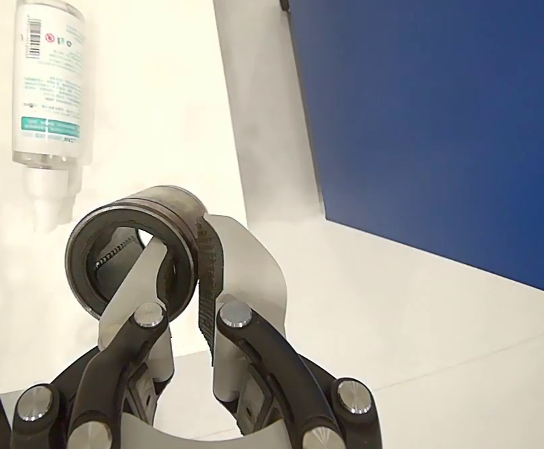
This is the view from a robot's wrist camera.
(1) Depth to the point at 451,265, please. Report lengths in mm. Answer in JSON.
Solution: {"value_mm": 1145}
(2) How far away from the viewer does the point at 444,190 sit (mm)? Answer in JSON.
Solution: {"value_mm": 527}
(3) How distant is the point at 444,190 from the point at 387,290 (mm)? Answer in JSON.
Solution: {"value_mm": 625}
